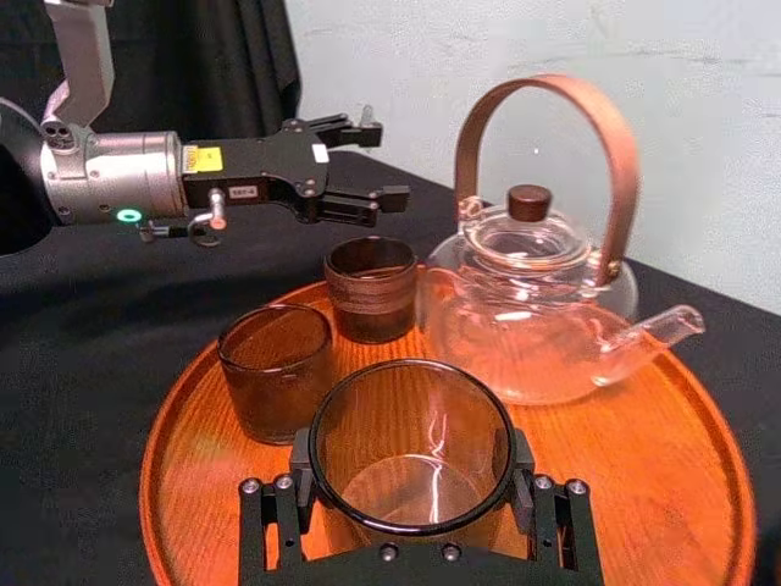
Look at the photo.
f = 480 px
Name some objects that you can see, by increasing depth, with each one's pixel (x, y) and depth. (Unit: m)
1. round wooden tray: [666, 475]; 0.254 m
2. glass teapot: [520, 299]; 0.277 m

